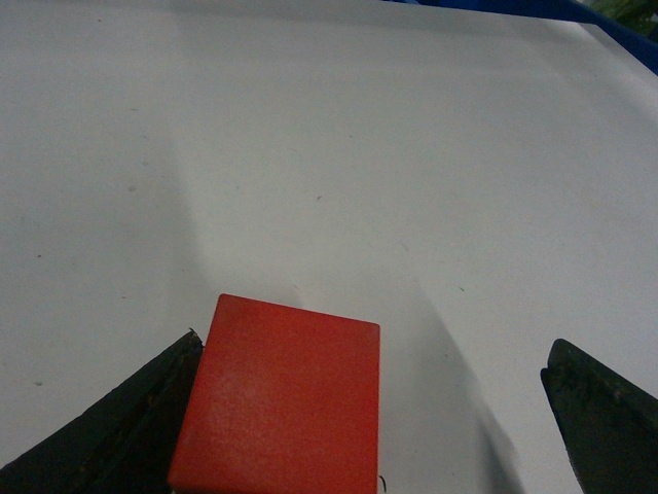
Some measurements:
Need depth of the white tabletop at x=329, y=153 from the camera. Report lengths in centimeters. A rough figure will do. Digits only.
17
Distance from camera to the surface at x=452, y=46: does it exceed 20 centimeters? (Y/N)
Y.
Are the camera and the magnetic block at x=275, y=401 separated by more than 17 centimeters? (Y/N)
N.
